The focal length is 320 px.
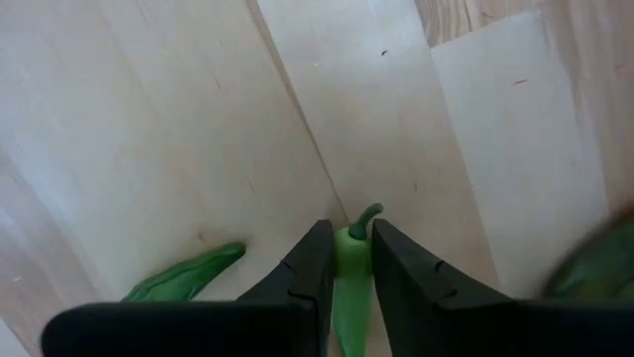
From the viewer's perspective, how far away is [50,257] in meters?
0.113

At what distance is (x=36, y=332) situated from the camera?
4.76 inches

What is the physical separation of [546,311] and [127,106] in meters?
0.115

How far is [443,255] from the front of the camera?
0.380 ft

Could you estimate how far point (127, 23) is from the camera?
0.312 feet

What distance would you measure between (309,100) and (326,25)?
0.074 ft

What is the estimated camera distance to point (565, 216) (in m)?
0.113

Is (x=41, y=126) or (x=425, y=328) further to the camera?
(x=41, y=126)

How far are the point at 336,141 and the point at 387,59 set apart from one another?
0.030 metres

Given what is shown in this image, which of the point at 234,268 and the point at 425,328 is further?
the point at 234,268

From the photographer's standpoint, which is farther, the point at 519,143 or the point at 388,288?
the point at 519,143

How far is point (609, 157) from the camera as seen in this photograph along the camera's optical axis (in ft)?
0.354

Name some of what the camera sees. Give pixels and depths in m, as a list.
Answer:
- green chili (351, 270): 0.104 m

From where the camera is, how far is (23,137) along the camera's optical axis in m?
0.103

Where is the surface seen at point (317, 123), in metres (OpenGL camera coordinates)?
(-0.001, 0.019, -0.104)

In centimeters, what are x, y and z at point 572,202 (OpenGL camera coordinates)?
(8.8, -0.7, -11.2)

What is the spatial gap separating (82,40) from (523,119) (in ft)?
0.460

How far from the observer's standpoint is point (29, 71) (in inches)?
3.86
